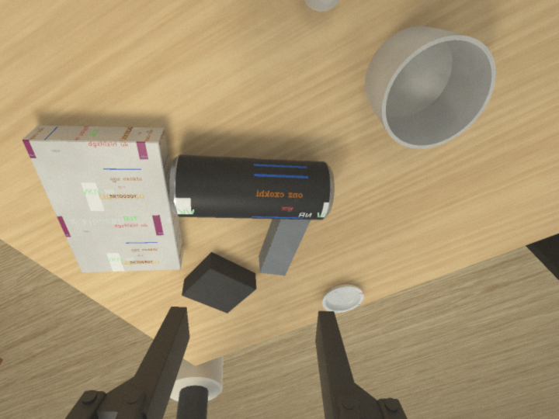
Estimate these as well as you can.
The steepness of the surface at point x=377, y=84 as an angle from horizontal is 86 deg.
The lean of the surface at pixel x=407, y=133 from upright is 4 deg.
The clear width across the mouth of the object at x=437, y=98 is 7.3cm.
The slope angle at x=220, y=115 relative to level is 0 deg.
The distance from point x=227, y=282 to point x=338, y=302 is 17.0cm.
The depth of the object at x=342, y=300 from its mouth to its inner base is 0.7cm.
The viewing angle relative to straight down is 39 deg.
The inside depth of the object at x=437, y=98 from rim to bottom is 4.7cm.
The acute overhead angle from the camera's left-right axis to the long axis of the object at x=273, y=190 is 7 deg.
